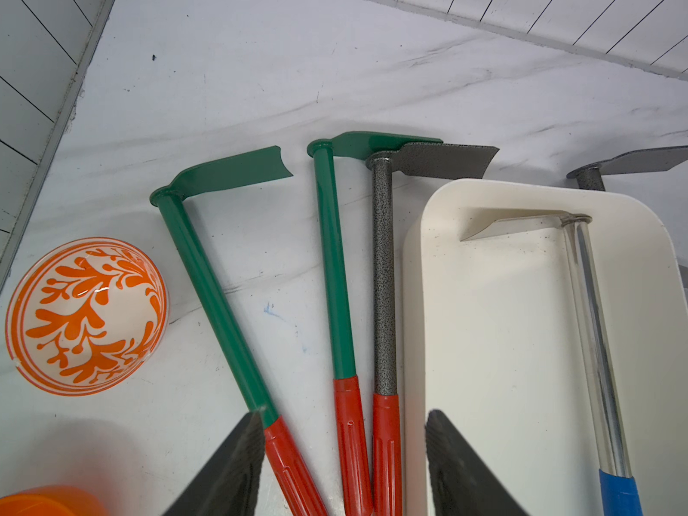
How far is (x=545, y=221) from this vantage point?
0.328m

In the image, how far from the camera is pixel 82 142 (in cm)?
29.4

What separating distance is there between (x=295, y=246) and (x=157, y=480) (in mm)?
232

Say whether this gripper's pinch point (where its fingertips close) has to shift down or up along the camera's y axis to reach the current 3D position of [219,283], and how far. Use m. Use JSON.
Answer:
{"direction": "up", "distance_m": 0.027}

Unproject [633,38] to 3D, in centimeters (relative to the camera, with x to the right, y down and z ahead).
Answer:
(42.7, -30.6, 44.9)

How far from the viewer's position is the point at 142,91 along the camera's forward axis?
0.317 meters

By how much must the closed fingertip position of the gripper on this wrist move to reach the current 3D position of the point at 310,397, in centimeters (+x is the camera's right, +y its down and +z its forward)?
(-2.8, 7.6, 18.4)

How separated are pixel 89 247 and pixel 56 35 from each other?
0.273 m

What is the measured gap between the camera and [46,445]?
23.5 cm

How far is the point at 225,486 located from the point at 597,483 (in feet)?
1.349

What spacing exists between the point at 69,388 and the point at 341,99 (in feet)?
1.221

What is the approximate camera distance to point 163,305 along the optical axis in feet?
0.753

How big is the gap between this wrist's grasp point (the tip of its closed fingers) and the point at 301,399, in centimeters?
20.1

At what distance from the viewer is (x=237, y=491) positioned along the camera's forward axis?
0.072 meters

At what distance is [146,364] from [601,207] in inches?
18.84

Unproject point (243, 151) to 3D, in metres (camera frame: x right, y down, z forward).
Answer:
(-0.114, -0.113, 0.322)

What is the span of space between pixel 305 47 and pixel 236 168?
0.202 metres

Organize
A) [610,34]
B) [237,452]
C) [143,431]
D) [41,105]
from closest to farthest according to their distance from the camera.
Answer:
[237,452] < [143,431] < [41,105] < [610,34]

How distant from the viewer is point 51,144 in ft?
1.047

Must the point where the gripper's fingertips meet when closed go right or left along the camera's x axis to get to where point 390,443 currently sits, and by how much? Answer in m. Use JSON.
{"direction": "right", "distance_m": 0.045}

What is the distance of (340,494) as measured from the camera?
265mm

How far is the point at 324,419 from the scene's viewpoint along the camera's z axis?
0.277 metres

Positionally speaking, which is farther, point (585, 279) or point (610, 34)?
point (610, 34)

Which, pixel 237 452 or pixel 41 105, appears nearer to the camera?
pixel 237 452

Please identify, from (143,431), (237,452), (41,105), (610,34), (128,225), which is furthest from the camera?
(610,34)

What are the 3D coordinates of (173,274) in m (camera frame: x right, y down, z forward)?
(-0.171, 0.016, 0.282)
